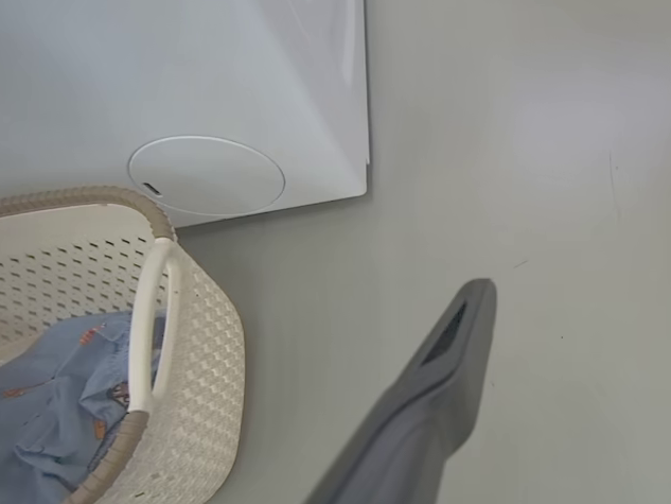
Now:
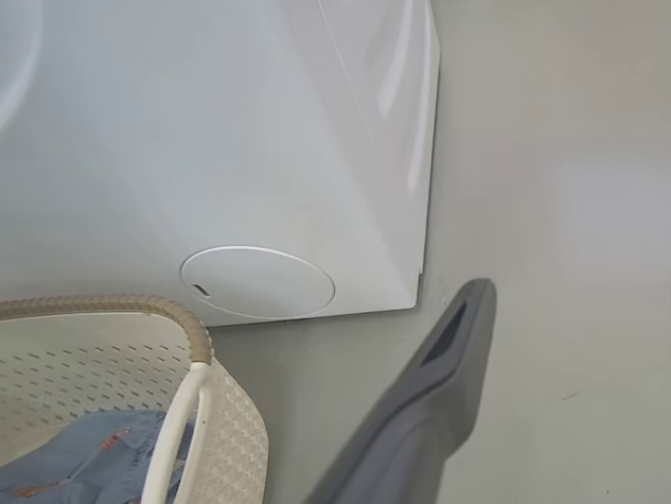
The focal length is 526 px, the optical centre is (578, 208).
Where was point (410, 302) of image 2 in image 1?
[361, 190]
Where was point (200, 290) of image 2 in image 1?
[151, 188]
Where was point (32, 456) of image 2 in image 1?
[13, 363]
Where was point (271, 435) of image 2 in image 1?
[245, 320]
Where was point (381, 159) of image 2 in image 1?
[312, 44]
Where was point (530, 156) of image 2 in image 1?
[466, 48]
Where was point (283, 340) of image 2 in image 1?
[242, 237]
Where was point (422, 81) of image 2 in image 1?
out of view
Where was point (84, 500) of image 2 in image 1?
[72, 389]
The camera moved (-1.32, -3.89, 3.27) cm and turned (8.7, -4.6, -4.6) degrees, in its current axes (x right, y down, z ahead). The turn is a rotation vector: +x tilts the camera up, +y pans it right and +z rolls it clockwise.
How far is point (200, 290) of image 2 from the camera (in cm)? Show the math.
Match in image 1: (151, 188)
Lens distortion: too large to triangulate
Depth by eye ≈ 39.0 cm
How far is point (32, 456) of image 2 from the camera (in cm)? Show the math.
Match in image 1: (13, 363)
Lens distortion: too large to triangulate
Depth by eye ≈ 36.9 cm
